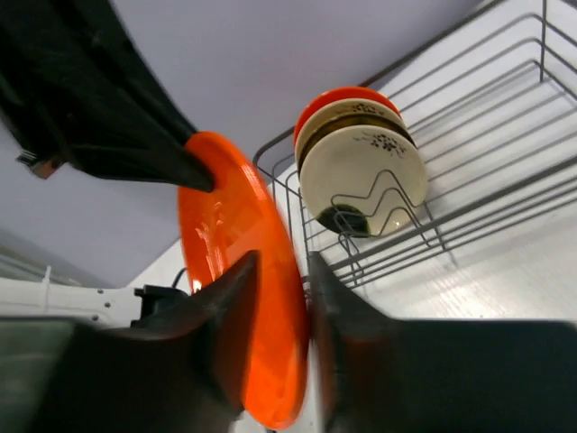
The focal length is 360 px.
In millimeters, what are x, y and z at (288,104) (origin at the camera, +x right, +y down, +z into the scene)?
(-14, -199, 642)

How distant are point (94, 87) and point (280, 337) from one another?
0.148m

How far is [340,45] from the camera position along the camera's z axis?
60.8 centimetres

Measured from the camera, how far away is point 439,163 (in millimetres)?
467

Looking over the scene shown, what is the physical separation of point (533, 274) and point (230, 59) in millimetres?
513

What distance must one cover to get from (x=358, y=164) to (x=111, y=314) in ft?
1.104

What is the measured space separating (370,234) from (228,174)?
1.026 feet

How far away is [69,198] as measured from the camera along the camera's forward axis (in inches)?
24.37

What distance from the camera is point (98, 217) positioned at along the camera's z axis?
65.8 centimetres

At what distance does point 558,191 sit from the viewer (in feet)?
1.183

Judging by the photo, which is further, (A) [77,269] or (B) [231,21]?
(A) [77,269]

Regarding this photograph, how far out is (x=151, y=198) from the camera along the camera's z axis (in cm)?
66.9

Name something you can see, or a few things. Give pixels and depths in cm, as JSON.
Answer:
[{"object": "orange plate", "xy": [235, 243], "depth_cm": 20.2}, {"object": "cream plate", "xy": [361, 170], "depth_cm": 43.3}, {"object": "dish rack", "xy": [505, 81], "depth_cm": 47.3}]

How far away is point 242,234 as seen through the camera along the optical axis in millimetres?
194

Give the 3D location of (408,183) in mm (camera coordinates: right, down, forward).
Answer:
(136, -37, 429)

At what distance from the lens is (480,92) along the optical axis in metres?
0.489

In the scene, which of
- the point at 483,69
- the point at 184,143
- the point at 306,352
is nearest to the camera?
the point at 306,352

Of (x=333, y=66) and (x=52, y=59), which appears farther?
(x=333, y=66)
